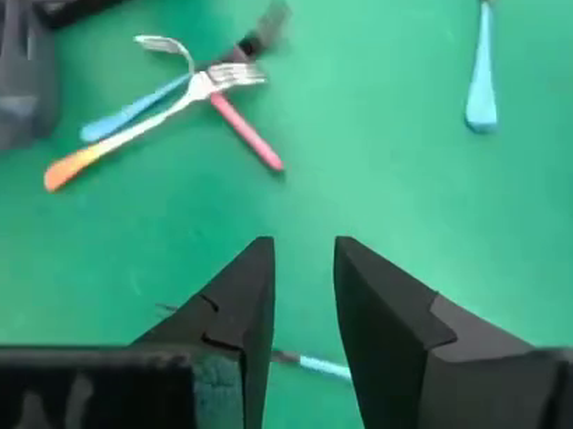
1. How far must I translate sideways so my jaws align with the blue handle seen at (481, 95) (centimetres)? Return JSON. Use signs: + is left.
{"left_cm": -15.2}
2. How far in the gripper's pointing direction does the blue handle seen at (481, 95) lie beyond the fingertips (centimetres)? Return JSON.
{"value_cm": 23.7}
